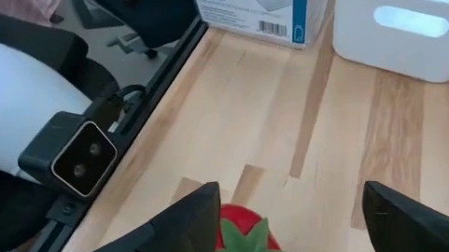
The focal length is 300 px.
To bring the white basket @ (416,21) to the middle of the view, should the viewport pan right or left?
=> Right
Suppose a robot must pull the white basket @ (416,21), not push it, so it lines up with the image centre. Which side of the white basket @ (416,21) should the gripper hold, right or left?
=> Left
